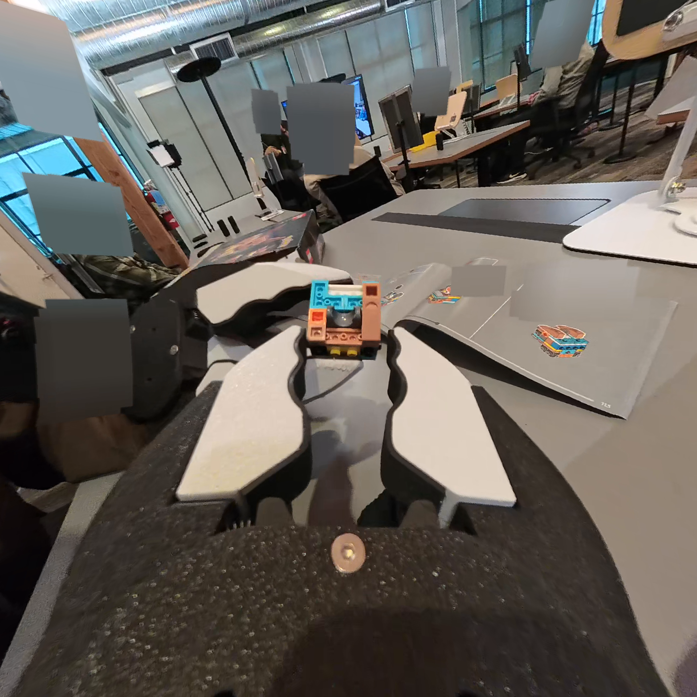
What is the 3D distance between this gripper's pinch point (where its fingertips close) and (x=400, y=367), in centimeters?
4.9

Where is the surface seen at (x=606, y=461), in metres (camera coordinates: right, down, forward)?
(0.135, 0.059, 0.153)

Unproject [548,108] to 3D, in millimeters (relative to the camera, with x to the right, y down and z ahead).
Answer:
(1948, -2333, 2845)

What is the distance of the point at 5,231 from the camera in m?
2.92

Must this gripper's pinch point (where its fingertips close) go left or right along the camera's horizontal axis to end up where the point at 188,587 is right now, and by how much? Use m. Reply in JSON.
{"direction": "left", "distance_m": 0.024}

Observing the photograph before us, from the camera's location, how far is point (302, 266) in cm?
15.5

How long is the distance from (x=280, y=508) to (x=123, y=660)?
27 mm

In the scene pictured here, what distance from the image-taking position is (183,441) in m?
0.07

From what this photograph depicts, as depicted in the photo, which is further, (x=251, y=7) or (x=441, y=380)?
(x=251, y=7)

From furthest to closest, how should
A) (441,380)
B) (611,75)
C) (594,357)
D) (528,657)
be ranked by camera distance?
(611,75) > (594,357) > (441,380) > (528,657)

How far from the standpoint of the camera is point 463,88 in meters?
4.03

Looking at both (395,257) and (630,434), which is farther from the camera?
(395,257)

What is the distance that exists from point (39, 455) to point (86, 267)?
1595mm

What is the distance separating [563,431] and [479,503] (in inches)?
5.84

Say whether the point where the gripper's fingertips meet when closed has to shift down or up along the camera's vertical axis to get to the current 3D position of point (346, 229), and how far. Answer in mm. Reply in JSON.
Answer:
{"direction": "up", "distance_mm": 284}

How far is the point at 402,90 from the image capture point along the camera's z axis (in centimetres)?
171.5

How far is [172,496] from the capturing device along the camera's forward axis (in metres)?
0.06

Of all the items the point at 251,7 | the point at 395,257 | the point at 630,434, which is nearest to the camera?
the point at 630,434

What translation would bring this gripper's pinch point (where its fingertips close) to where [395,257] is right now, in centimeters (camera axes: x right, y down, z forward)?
(7.6, -13.7, 32.3)

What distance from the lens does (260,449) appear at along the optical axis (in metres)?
0.07

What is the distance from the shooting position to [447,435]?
7.7cm

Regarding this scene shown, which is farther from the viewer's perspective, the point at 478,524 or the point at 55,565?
the point at 55,565

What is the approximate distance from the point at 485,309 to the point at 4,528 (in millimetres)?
420

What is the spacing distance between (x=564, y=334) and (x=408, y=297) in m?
0.14

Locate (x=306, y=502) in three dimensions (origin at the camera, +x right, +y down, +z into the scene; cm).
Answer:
(-2.7, 10.0, 19.0)

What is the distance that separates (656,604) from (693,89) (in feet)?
14.42

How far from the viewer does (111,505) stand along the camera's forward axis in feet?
0.20
